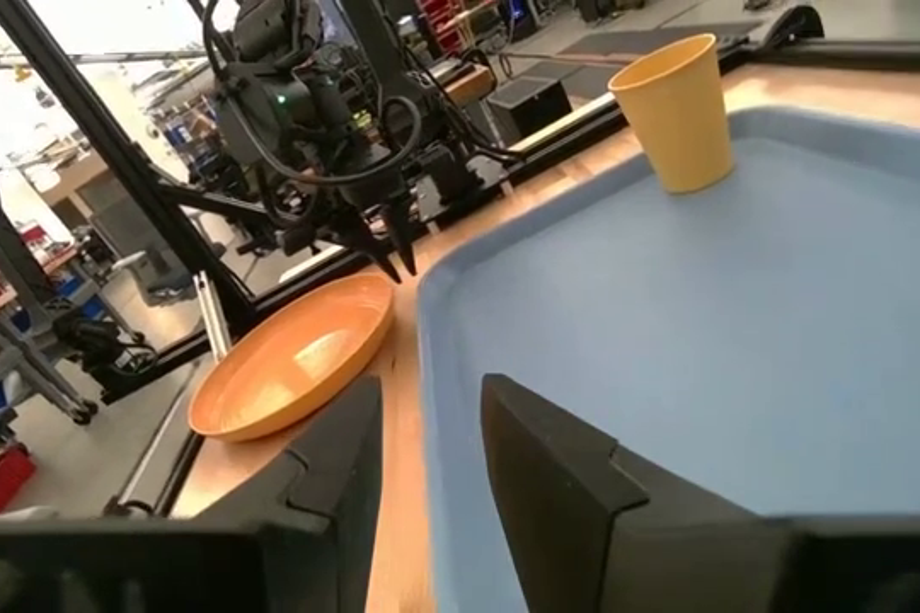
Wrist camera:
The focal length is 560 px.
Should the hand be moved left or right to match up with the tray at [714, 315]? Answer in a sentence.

To center on the tray at [714, 315], the arm must translate right.

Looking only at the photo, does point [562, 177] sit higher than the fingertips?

Yes.

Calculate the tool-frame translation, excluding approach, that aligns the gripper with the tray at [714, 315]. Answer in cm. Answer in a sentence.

To line the gripper up with the tray at [714, 315] in its own frame, it should move 18.8 cm to the right and 6.8 cm down.

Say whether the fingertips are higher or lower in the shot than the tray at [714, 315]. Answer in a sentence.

In the shot, the fingertips appear lower than the tray at [714, 315].

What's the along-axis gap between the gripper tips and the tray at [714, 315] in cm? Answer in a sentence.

The approach-axis offset between the TCP and the tray at [714, 315] is 21.7 cm.

